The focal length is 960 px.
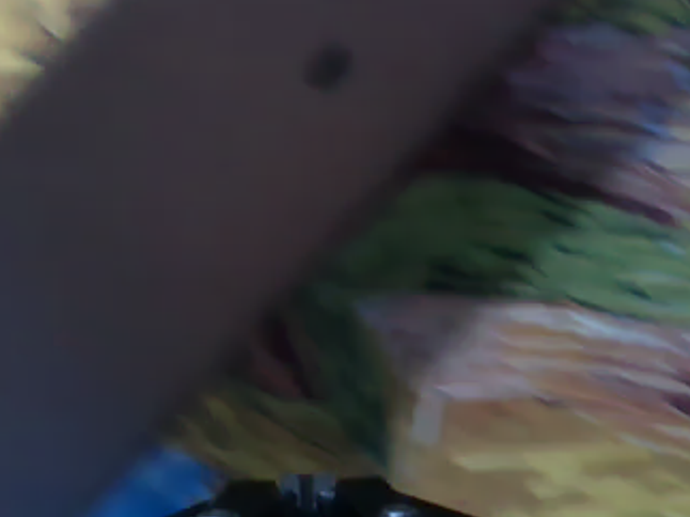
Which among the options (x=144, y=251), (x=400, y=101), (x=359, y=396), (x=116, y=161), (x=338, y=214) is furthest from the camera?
(x=359, y=396)

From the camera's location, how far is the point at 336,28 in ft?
1.242

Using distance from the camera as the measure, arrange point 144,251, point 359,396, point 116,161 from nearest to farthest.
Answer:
point 116,161
point 144,251
point 359,396

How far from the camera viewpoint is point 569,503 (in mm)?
553

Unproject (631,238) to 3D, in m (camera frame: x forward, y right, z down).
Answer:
(0.539, 0.159, -0.011)

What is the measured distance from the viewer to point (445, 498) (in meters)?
0.551

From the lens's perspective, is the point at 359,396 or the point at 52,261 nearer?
the point at 52,261

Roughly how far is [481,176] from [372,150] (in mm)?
79

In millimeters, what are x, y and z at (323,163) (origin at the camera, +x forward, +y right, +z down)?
(451, -10, -45)

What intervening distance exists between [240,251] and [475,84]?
0.166 meters

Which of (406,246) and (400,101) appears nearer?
(400,101)

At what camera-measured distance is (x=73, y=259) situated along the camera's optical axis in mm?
355

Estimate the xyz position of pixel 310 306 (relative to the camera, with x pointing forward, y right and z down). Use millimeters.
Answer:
(534, -19, 27)

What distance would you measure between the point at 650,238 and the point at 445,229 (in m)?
0.114

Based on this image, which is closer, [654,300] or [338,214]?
[338,214]

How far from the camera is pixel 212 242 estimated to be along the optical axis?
1.391 ft

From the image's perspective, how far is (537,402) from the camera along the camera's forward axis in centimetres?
54.7

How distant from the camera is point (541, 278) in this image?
0.540 meters

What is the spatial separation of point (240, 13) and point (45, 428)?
21.3 centimetres

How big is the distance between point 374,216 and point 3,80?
0.710 feet

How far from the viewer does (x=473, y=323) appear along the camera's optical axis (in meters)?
0.541

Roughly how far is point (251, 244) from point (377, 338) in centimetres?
11.8

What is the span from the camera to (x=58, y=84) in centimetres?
28.9
